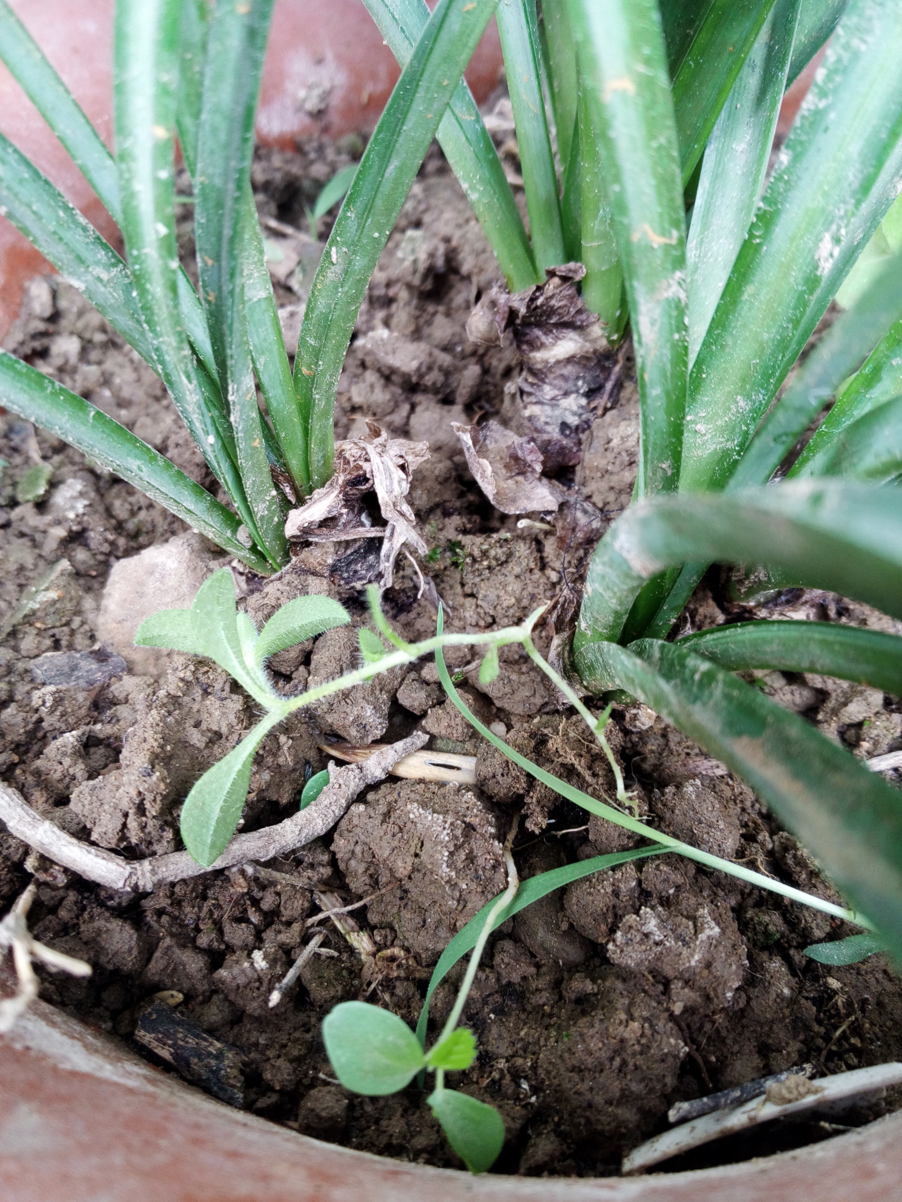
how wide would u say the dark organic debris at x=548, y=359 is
0.041m.
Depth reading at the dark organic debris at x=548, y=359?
0.266m.
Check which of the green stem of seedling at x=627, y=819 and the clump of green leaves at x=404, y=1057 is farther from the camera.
The green stem of seedling.
